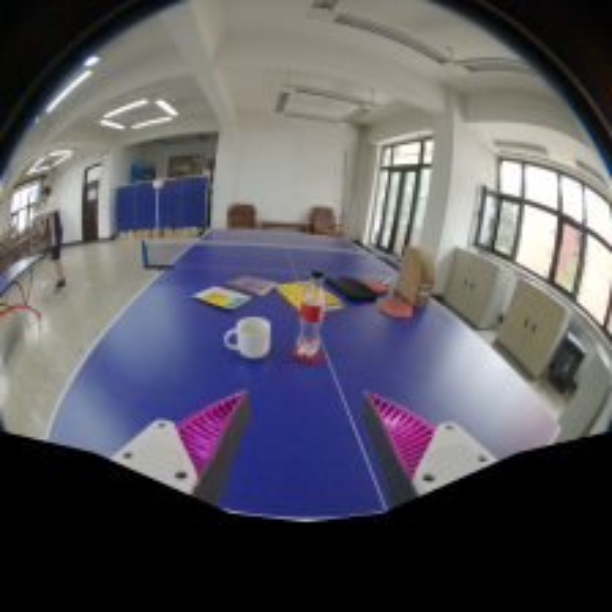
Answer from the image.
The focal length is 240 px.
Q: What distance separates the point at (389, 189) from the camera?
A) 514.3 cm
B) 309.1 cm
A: A
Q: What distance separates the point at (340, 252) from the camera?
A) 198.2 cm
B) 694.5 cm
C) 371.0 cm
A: A
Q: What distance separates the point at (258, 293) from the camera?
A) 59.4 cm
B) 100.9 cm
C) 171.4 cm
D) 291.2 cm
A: B
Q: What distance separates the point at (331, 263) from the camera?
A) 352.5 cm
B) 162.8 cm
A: B
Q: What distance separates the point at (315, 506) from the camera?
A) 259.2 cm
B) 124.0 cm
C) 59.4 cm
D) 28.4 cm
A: D
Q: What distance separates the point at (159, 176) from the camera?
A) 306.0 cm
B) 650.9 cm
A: B
